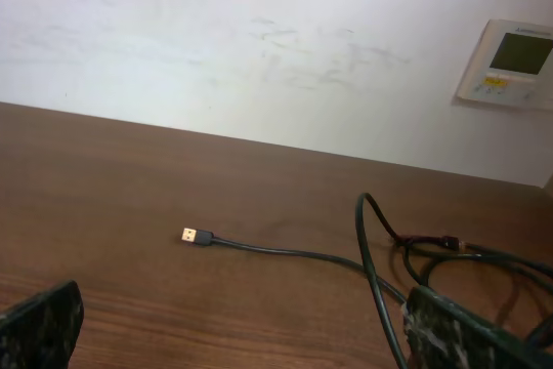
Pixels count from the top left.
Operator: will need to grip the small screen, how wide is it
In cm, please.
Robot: The true width of the small screen is 7.6 centimeters.
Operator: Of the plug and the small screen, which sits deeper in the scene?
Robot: Of the plug and the small screen, the camera is farther from the small screen.
